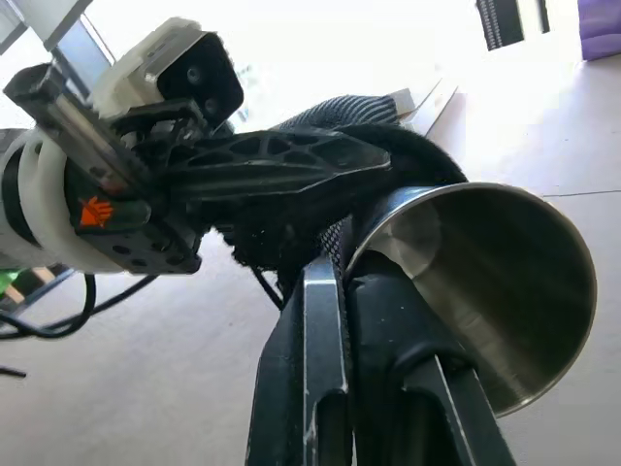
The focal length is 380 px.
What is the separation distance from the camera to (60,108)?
94 mm

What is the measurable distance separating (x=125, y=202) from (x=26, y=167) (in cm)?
4.1

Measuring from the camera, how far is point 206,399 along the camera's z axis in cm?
23.5

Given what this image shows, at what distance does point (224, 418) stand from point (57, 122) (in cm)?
17.8

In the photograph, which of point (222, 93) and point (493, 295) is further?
point (222, 93)

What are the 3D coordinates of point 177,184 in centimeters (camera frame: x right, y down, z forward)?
(-4.0, -1.5, 11.9)

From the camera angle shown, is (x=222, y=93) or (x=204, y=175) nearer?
(x=204, y=175)

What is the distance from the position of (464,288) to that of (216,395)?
0.552 ft

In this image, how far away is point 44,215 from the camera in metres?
0.125

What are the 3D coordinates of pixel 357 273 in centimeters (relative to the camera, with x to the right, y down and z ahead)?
(1.1, 0.8, 7.8)

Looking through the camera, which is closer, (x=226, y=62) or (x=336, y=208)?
(x=336, y=208)

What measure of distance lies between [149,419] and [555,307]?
0.799ft

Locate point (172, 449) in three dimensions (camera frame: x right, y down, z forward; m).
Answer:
(-0.075, 0.121, 0.215)

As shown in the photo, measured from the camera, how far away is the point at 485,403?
0.057m

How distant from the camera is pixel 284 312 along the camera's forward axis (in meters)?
0.070

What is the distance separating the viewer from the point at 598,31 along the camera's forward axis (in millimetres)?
345

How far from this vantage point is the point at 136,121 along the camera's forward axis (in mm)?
133

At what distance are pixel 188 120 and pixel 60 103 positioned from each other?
0.147ft

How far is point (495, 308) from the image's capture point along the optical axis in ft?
0.390

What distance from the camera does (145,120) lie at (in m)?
0.132

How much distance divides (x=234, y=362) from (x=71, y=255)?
0.468 ft
